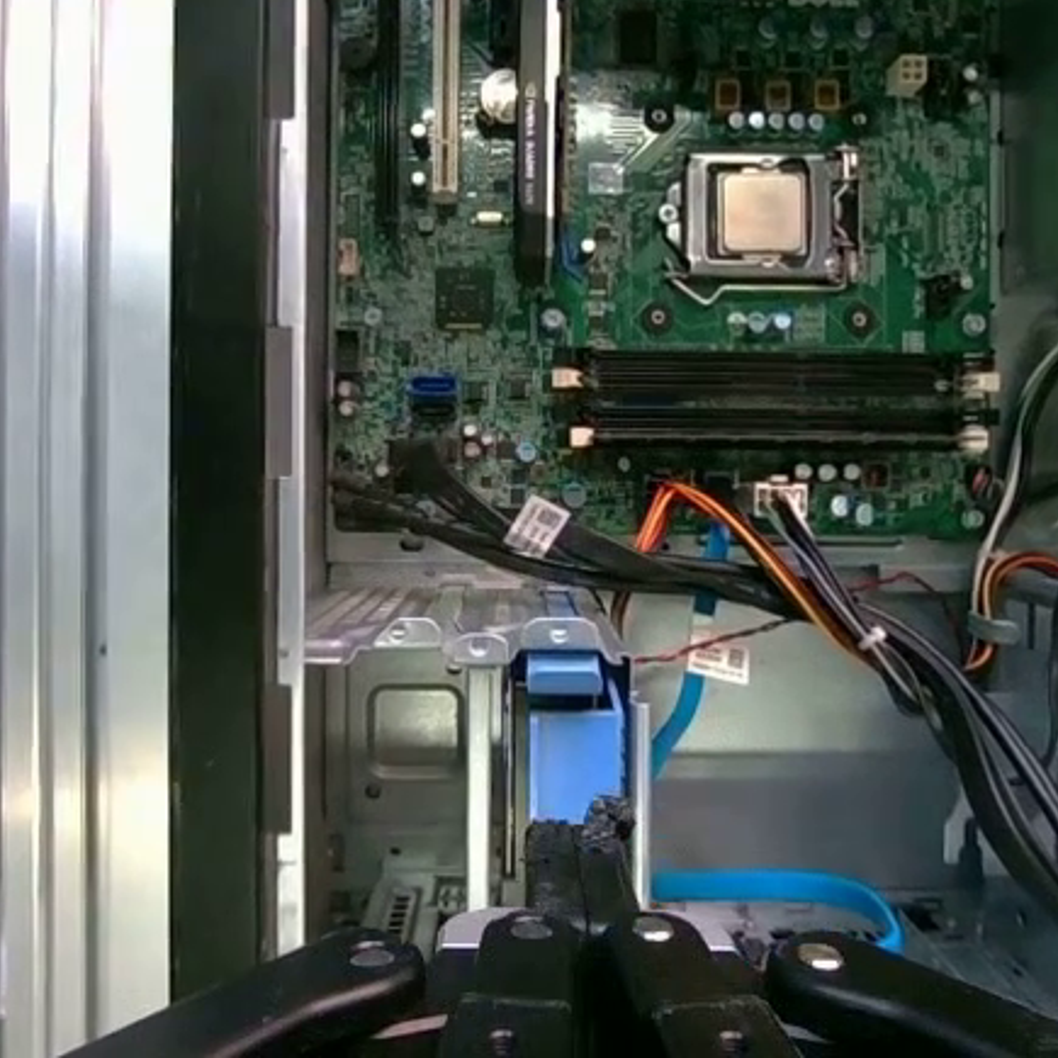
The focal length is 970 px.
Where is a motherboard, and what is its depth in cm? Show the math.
Position in the image: (665, 220)
Endpoints: (336, 215), (991, 215)
Size in the image = 991 - 336 = 655 px
Physical size ≈ 24.3 cm
Distance from the camera = focal length · physical size / size in the image = 970 · 24.3 / 655 = 36.0 cm
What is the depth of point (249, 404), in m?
0.198
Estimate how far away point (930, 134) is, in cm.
35.6
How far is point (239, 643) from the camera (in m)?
0.198
